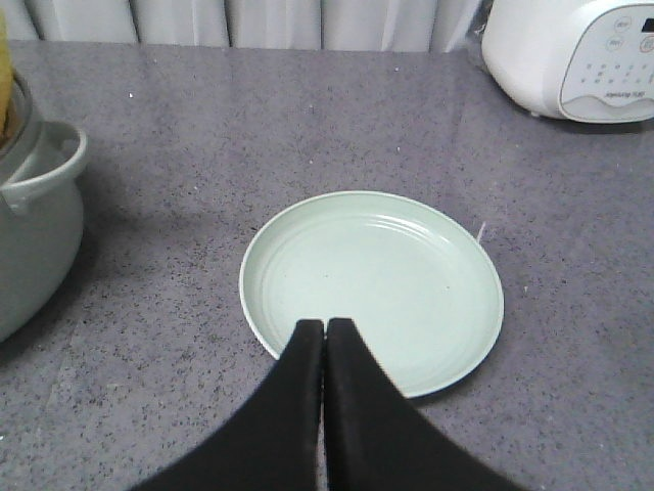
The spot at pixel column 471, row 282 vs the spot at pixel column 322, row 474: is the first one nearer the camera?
No.
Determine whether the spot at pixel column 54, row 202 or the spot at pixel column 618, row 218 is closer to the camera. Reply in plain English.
The spot at pixel column 54, row 202 is in front.
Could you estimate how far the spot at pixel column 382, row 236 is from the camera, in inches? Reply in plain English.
About 17 in from the camera.
